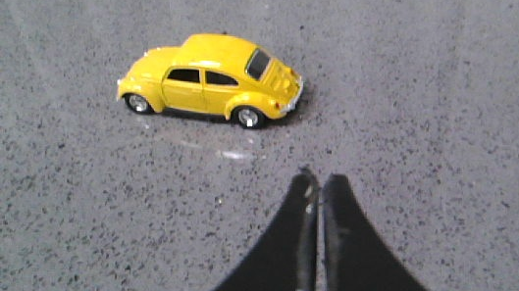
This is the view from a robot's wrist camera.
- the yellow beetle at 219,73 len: 10 cm.
